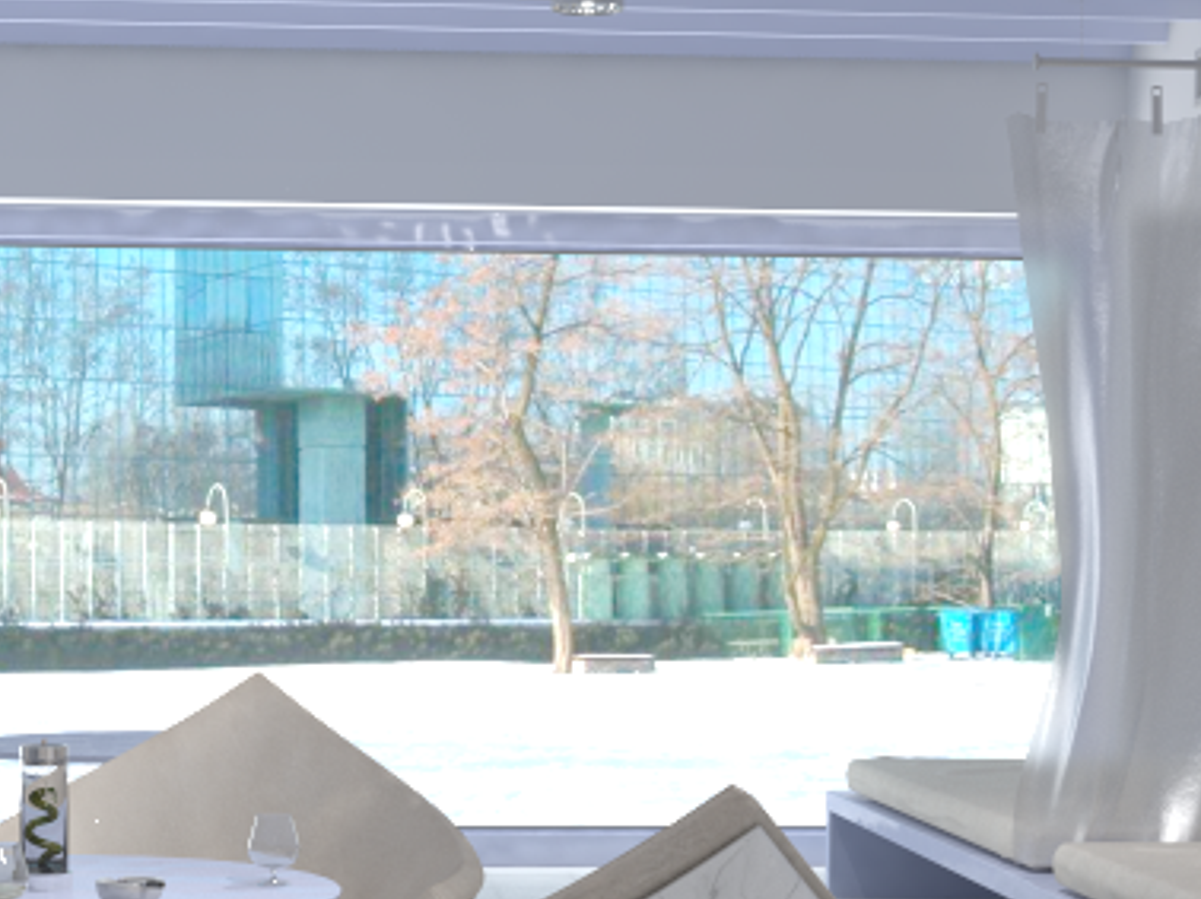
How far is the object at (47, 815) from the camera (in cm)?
366.8
